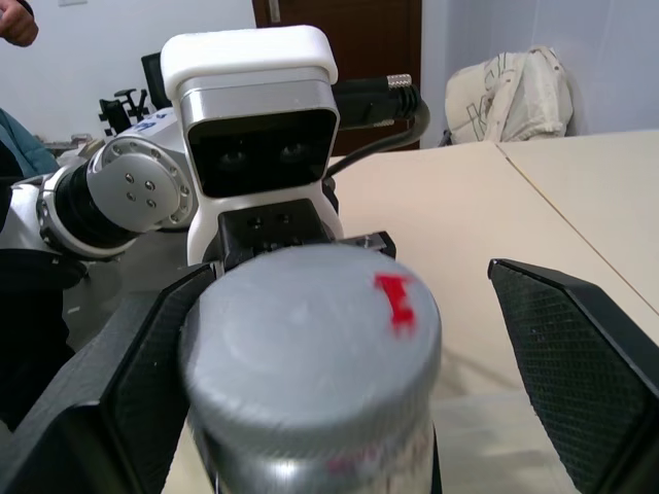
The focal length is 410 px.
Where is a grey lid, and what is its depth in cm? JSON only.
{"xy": [299, 365], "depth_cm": 6.6}
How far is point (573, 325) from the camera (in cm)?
7.0
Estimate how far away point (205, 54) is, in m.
0.099
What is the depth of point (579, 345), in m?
0.068
